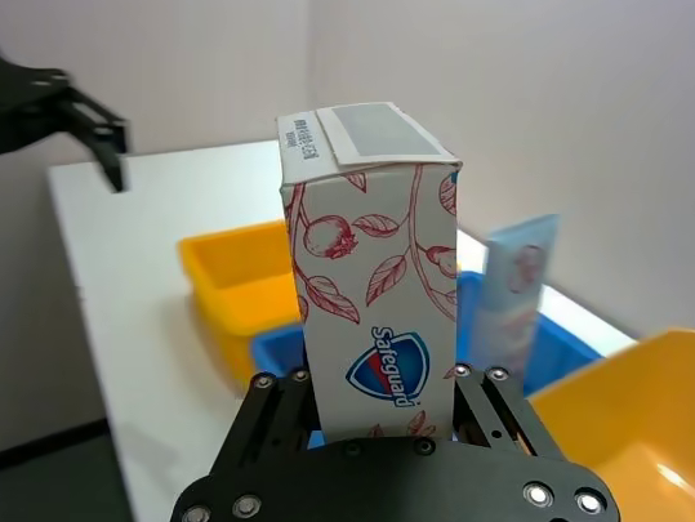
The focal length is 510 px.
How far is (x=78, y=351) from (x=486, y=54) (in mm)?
940

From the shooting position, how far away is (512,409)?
0.139 metres

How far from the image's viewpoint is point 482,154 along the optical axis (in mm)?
656

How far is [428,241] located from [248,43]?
0.917 m

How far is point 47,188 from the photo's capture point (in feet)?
2.851

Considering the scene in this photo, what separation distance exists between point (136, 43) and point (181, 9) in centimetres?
9.2

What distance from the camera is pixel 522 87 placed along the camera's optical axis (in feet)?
1.887

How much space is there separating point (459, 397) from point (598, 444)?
259 millimetres

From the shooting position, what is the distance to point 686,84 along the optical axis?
0.429 meters

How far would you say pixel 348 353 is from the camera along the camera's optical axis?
0.410 feet

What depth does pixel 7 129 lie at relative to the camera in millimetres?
267

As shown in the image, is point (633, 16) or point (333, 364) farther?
point (633, 16)

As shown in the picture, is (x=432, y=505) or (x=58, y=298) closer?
(x=432, y=505)

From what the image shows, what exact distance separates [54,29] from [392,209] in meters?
0.875

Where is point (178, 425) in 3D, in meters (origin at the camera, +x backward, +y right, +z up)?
(-0.412, -0.138, -0.135)

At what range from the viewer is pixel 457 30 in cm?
63.7

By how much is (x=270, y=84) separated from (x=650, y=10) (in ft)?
2.256

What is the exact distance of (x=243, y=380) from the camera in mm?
439

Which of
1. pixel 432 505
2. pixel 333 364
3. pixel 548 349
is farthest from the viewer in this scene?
pixel 548 349

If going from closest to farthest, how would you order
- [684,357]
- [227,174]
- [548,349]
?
[684,357] → [548,349] → [227,174]

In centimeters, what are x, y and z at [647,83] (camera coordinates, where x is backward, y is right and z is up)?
(-45.7, 27.6, 16.3)

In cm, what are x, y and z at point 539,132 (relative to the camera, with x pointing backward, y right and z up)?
(-57.2, 21.9, 14.7)

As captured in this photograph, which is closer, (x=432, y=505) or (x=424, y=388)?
(x=432, y=505)
